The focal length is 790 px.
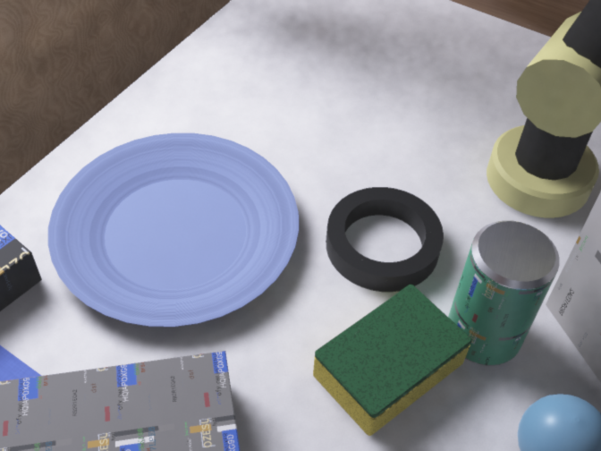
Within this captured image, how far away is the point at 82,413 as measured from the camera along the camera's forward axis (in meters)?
0.58

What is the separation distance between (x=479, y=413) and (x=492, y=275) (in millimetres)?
132

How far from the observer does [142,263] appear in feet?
2.42

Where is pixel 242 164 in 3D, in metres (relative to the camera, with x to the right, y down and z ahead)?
(-0.059, -0.063, 0.807)

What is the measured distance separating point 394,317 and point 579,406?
15.7cm

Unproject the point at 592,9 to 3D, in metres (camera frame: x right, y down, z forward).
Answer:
(0.235, -0.174, 0.649)

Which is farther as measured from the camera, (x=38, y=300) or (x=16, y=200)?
(x=16, y=200)

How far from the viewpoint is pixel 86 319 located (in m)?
0.70

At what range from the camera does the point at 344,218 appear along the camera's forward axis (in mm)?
754

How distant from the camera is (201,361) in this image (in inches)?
24.27

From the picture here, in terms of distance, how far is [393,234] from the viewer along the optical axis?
776 mm

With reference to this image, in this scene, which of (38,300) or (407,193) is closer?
(38,300)

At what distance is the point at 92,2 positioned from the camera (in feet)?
3.13

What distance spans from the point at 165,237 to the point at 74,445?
0.796 ft

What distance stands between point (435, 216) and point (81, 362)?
0.35 metres

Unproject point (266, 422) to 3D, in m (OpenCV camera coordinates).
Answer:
(-0.027, 0.161, 0.645)

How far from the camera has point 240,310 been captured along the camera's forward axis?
71.3 centimetres

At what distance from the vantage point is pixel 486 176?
82.2 centimetres

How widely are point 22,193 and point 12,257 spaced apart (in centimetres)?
12.6

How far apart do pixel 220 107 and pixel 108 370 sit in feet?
1.22
